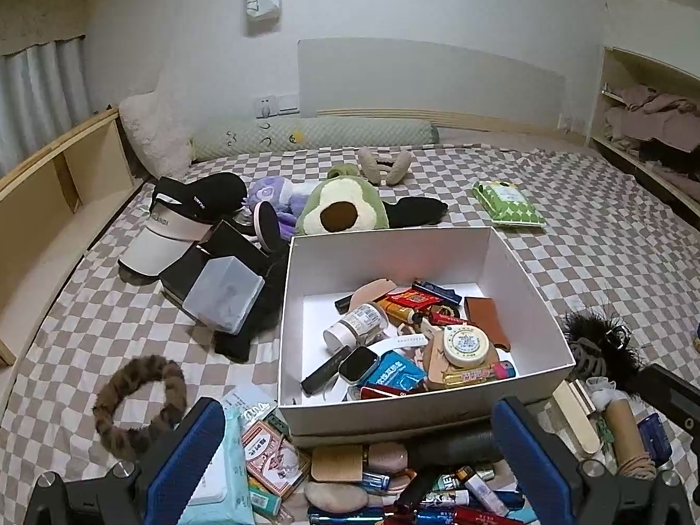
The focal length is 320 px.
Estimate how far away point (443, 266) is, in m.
0.505
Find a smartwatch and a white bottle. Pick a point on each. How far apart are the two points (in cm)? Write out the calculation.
Smartwatch: at (359, 366), depth: about 36.4 cm
White bottle: at (356, 321), depth: about 41.9 cm
Difference across the image: about 4.9 cm
Depth difference = 41.9 - 36.4 = 5.5 cm
Total distance = sqrt(difference across the image^2 + depth difference^2) = sqrt(4.9^2 + 5.5^2) = 7.4 cm
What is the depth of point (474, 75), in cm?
97.7
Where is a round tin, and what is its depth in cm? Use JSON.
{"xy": [465, 341], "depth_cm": 34.4}
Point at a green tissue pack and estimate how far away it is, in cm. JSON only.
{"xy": [508, 204], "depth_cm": 64.6}
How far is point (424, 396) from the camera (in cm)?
27.2
